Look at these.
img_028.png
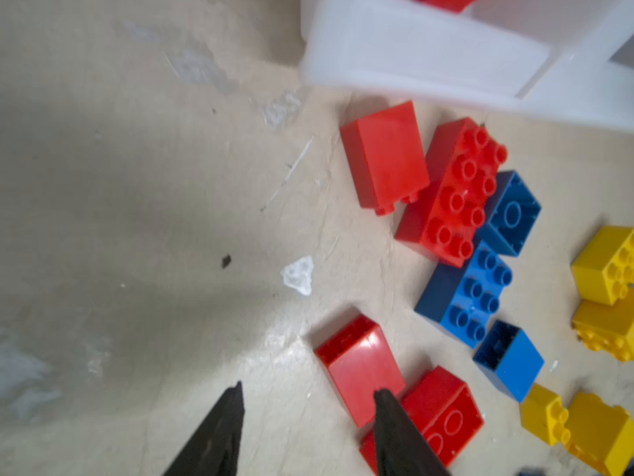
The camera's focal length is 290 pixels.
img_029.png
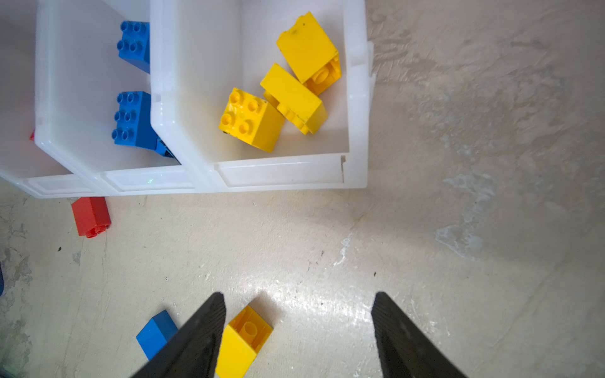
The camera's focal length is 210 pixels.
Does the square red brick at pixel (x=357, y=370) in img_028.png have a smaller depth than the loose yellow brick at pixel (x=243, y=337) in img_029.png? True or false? true
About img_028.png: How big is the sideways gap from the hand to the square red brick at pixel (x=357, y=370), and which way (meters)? right by 0.023 metres
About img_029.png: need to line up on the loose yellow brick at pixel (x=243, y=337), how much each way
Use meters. left by 0.042 metres, down by 0.087 metres
